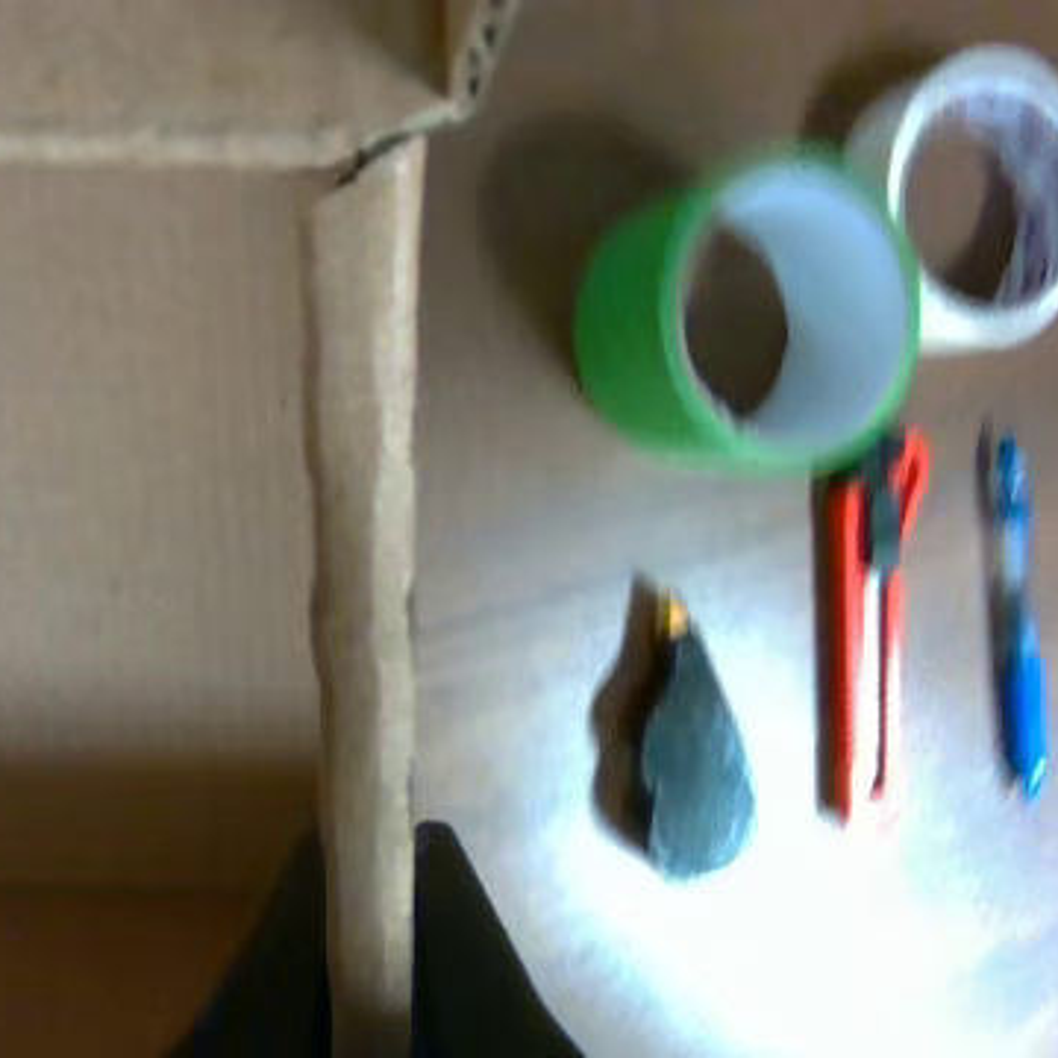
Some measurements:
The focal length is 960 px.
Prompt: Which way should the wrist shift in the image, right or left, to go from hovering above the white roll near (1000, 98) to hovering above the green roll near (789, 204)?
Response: left

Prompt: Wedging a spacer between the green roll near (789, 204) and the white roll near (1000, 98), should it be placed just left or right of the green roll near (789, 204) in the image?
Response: right

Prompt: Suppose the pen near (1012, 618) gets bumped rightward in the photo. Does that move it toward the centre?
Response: no

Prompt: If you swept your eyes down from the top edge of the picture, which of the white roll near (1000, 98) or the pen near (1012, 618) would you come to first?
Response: the white roll

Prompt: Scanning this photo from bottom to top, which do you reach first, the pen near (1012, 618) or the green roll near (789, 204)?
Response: the pen

